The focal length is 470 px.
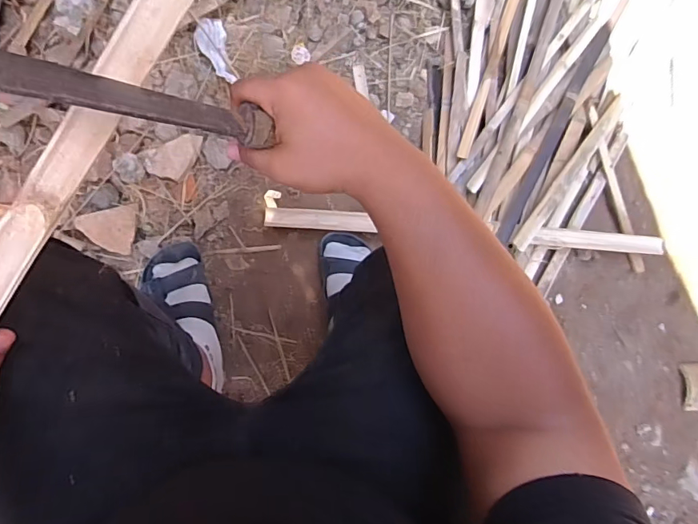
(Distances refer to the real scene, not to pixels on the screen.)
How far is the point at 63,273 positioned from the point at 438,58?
762mm

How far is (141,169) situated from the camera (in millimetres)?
803

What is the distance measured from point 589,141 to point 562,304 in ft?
1.029

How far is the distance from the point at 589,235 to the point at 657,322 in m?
0.221

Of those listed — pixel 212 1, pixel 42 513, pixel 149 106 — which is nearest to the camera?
pixel 149 106

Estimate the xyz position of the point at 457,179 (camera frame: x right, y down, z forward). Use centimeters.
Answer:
(19.5, -14.9, 83.9)

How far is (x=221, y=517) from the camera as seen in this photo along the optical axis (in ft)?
1.140

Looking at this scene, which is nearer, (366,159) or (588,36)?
(366,159)

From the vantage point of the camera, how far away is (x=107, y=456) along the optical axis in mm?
396

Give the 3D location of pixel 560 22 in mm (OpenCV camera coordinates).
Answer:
(405, -457, 890)

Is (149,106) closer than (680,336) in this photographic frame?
Yes

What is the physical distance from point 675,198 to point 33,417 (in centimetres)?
154.0

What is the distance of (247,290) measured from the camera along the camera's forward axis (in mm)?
833

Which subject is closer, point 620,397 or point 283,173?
point 283,173

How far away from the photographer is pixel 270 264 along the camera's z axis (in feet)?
2.772

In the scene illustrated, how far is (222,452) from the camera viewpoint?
0.407 meters

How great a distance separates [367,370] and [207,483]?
6.21 inches

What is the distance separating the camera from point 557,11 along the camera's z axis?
35.06 inches

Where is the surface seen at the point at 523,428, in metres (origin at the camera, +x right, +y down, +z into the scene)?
(0.114, 0.109, 0.305)

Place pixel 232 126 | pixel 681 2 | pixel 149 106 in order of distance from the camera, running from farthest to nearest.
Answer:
pixel 681 2, pixel 232 126, pixel 149 106

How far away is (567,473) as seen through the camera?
0.954 feet

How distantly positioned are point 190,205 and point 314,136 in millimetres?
571

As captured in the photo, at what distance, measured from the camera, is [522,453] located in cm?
30.1
